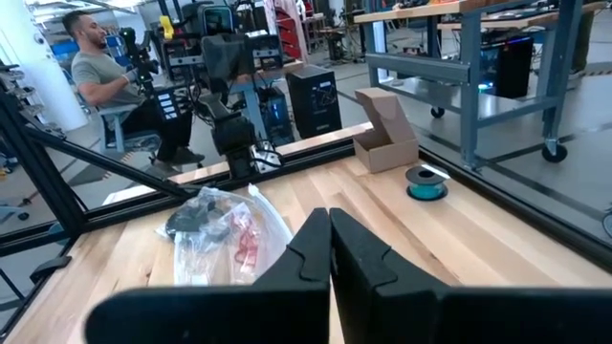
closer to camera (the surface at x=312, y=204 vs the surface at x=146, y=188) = the surface at x=312, y=204
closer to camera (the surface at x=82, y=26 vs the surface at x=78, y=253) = the surface at x=78, y=253
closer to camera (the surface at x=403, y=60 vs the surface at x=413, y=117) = the surface at x=403, y=60
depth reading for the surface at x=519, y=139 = 2.16m
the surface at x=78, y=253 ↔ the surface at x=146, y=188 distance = 0.23m
